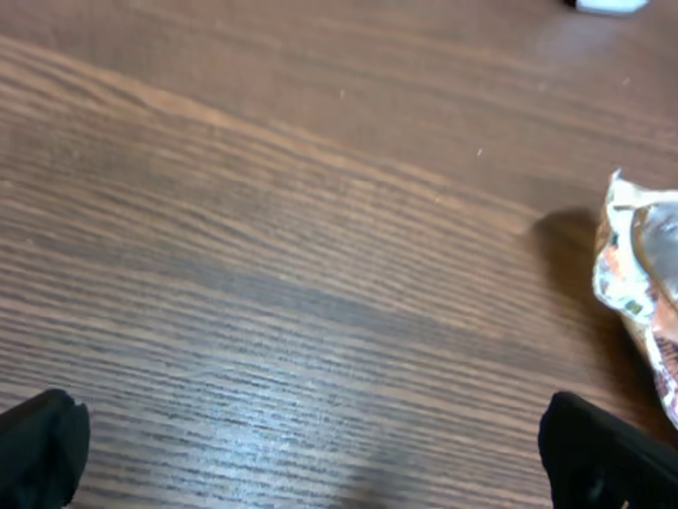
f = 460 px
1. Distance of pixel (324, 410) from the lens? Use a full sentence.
In this image, the depth of pixel (324, 410) is roughly 13.7 centimetres.
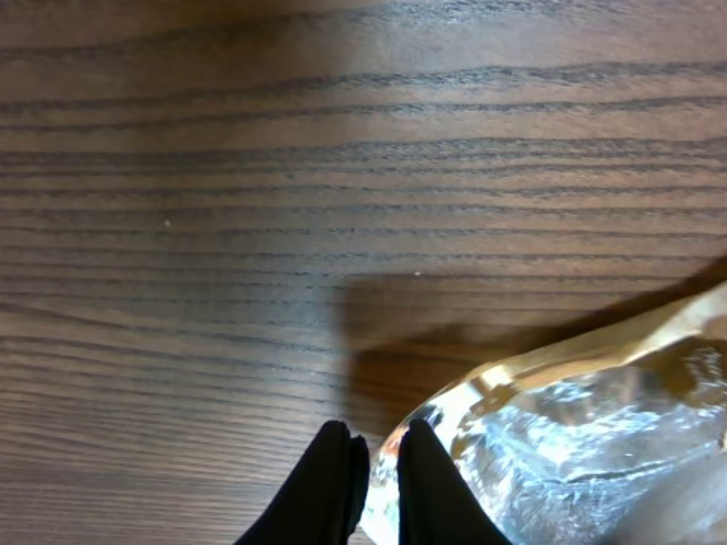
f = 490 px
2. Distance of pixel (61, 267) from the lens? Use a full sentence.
In this image, the depth of pixel (61, 267) is roughly 14.4 centimetres.
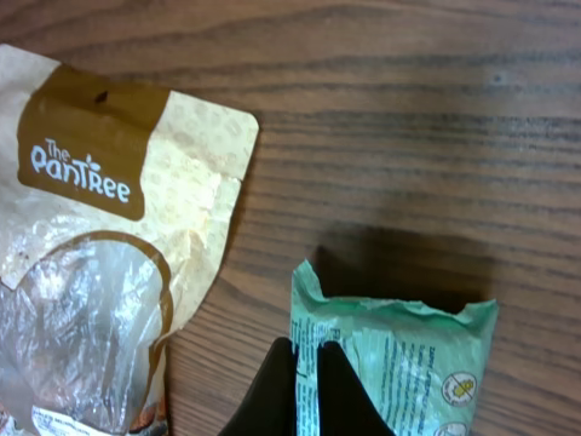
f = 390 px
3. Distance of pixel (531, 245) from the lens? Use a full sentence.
In this image, the depth of pixel (531, 245) is roughly 13.9 centimetres.
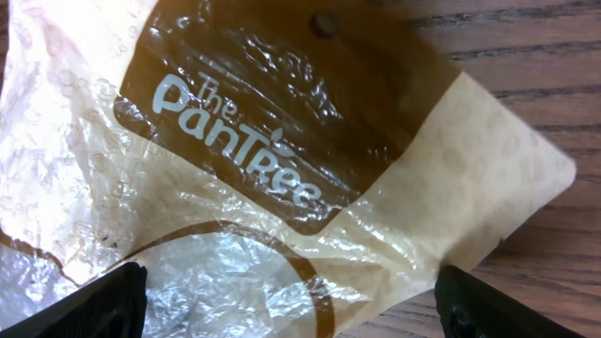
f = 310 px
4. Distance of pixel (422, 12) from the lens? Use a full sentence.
In this image, the depth of pixel (422, 12) is roughly 7.7 centimetres.
